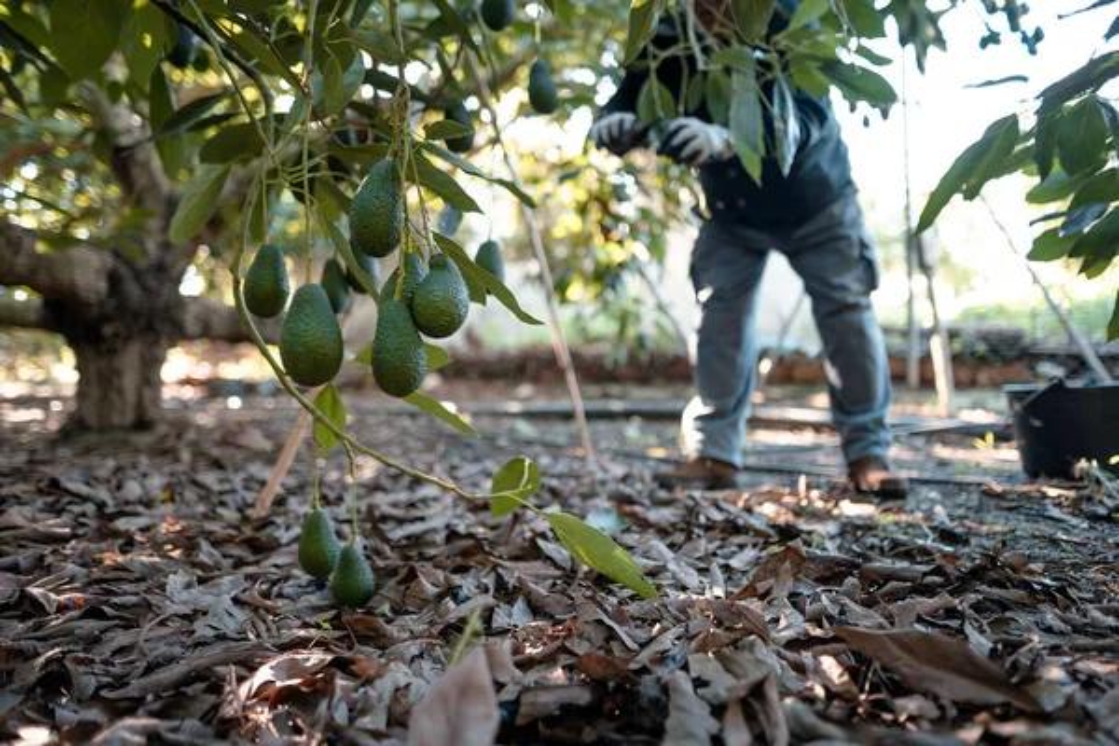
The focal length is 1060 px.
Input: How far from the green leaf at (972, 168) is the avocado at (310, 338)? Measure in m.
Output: 0.833
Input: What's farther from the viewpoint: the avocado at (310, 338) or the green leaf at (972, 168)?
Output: green leaf
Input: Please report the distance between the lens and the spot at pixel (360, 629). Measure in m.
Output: 1.292
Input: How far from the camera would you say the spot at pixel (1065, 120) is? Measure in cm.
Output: 129.5
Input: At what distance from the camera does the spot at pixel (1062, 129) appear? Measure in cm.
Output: 129.3
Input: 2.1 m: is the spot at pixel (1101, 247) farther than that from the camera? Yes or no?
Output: No.
